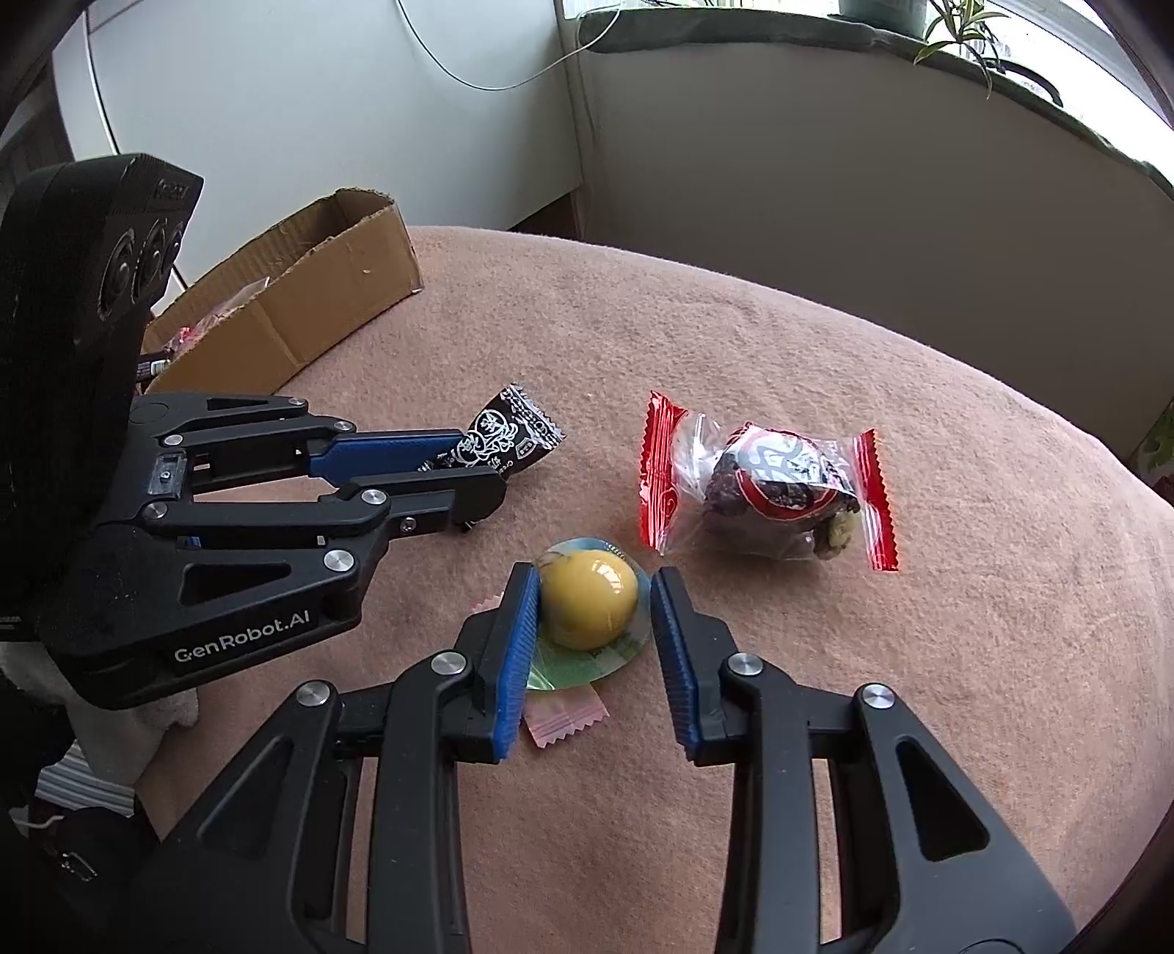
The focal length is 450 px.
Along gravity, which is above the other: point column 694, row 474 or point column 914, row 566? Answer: Point column 694, row 474
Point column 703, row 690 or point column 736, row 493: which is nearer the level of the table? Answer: Point column 736, row 493
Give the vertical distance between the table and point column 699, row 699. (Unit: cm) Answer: About 4.9 cm
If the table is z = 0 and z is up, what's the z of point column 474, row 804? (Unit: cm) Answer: About 0.0 cm
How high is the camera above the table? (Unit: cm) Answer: About 13.2 cm
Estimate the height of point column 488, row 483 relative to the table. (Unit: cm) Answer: About 1.9 cm
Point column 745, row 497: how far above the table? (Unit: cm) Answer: About 2.6 cm
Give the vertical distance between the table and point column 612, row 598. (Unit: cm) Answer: About 1.6 cm
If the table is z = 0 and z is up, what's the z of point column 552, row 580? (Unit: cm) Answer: About 1.7 cm
